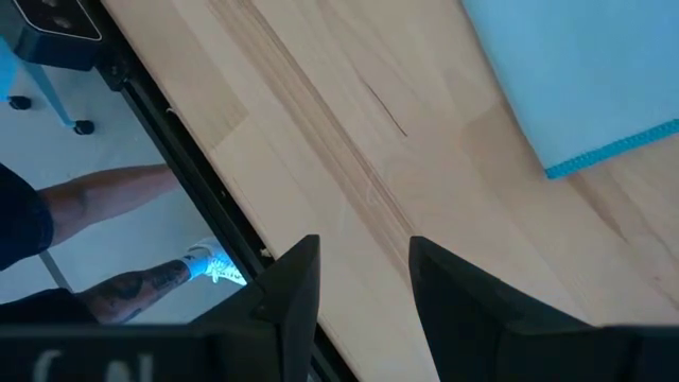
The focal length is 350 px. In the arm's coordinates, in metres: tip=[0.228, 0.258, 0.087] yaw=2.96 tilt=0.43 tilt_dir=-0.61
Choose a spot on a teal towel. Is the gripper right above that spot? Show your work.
Teal towel: pixel (584, 53)
Going straight down, the gripper lands at: (421, 194)
Offset right in the picture ≈ 0.072 m
Offset up in the picture ≈ 0.072 m
Picture right, in the arm's axes = (cos(yaw), sin(yaw)) = (cos(2.96), sin(2.96)) = (-0.984, 0.181)
Picture up, in the arm's axes = (-sin(yaw), cos(yaw)) = (-0.181, -0.984)
Move = offset right × picture right + offset up × picture up = 0.072 × (-0.984, 0.181) + 0.072 × (-0.181, -0.984) = (-0.084, -0.058) m
Target = tip + move = (0.228, 0.258) + (-0.084, -0.058) = (0.144, 0.200) m
Length of the move = √((-0.084)² + (-0.058)²) = 0.102 m
Lined up (within 0.02 m)? 0.102 ≥ 0.02, so no
